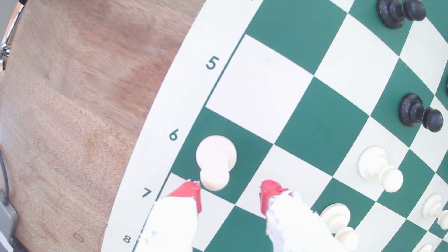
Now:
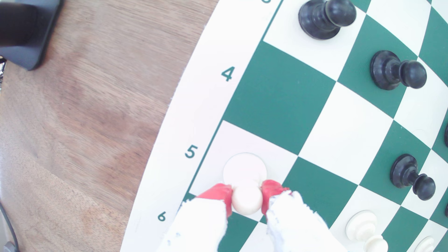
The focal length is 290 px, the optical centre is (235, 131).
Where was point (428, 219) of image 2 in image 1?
[435, 172]
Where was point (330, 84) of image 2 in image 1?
[342, 16]
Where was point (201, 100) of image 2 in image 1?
[227, 15]
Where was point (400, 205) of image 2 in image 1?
[409, 148]
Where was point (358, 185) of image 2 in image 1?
[369, 115]
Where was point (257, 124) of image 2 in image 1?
[277, 41]
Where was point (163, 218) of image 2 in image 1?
[175, 137]
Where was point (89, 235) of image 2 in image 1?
[90, 163]
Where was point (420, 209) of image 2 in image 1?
[427, 157]
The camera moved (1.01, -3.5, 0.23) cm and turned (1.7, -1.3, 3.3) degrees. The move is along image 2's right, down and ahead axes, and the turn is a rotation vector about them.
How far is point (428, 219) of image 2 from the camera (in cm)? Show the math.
In image 1: (435, 172)
Lens distortion: too large to triangulate
Depth by eye ≈ 13.8 cm
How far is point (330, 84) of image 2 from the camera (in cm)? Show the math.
In image 1: (342, 16)
Lens distortion: too large to triangulate
Depth by eye ≈ 11.8 cm
